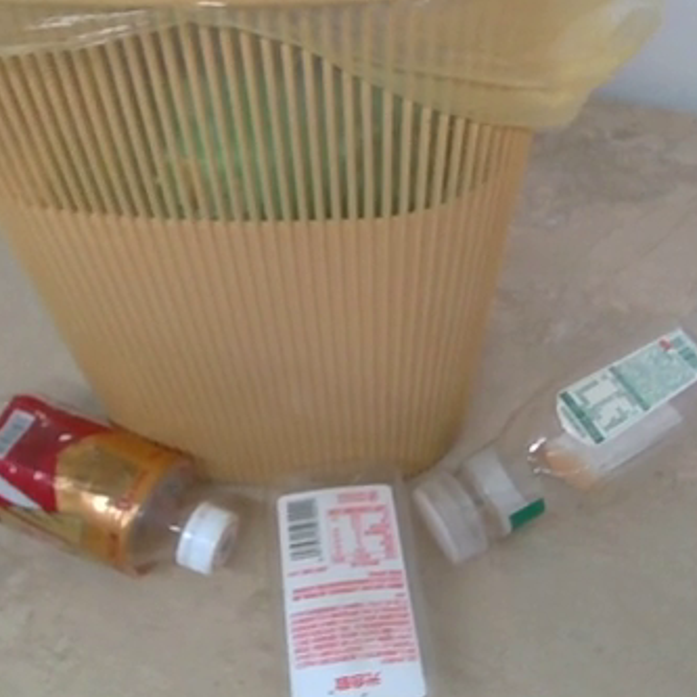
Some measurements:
### I need the width of the white cap at (210, 532). (in metres)
0.026

### Could you work out the distance between the barcode at (302, 511) and the white-and-green label at (599, 407), in metres?
0.145

